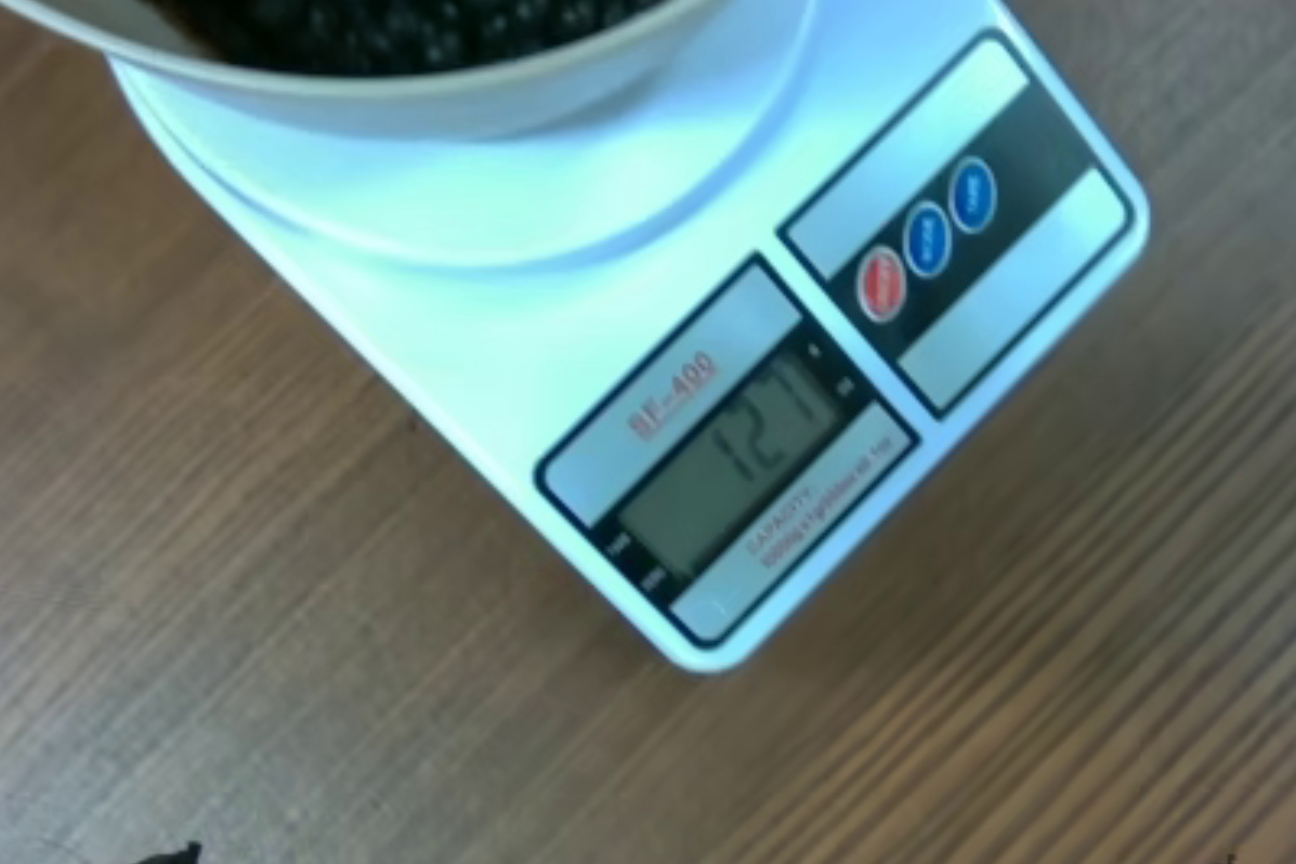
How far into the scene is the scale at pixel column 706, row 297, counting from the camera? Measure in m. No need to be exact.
0.22 m
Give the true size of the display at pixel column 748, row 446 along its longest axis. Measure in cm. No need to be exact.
5 cm
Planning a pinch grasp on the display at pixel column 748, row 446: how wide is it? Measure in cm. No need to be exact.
2 cm
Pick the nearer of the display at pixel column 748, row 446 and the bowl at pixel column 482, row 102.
The bowl
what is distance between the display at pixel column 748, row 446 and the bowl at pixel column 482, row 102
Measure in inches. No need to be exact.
4 in
